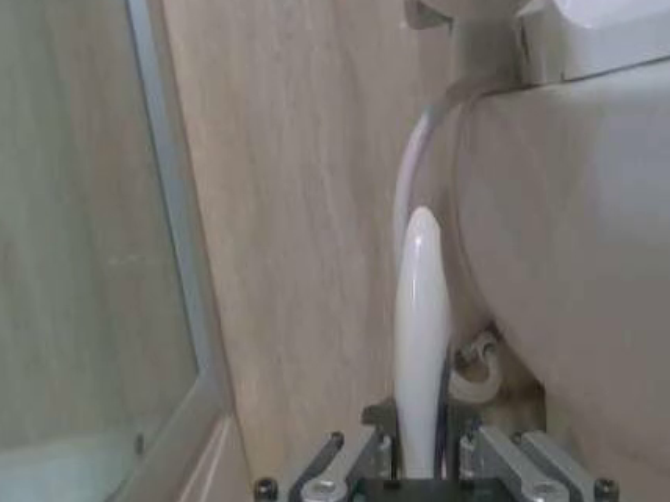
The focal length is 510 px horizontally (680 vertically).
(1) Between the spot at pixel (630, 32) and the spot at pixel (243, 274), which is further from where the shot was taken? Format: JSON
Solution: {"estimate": "spot at pixel (243, 274)"}
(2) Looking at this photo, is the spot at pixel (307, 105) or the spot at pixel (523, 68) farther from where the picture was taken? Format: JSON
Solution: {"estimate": "spot at pixel (307, 105)"}
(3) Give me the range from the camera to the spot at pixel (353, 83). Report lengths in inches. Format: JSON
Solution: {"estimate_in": 28}
